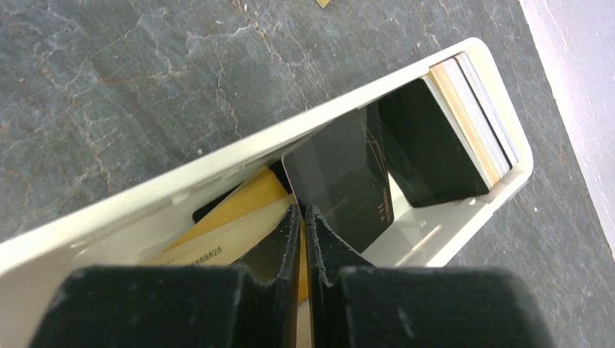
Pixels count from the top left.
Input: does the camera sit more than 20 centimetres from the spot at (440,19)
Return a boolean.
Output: true
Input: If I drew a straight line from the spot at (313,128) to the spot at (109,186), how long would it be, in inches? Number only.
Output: 3.9
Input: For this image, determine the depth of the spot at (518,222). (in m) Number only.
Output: 0.299
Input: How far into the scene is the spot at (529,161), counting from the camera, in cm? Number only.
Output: 21.1
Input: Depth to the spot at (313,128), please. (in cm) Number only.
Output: 13.6
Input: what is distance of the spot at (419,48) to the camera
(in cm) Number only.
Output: 26.5
